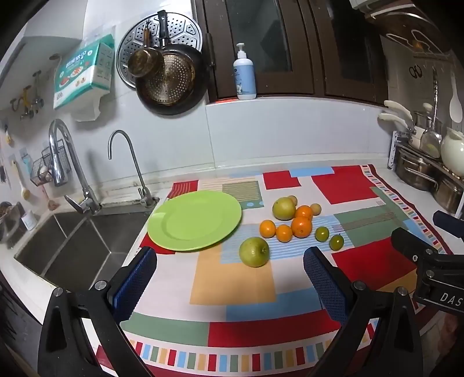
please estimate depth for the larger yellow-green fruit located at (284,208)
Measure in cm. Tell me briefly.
35.3 cm.
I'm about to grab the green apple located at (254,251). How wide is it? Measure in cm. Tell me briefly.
roughly 5.0 cm
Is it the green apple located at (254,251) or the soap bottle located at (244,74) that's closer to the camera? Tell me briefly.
The green apple is closer to the camera.
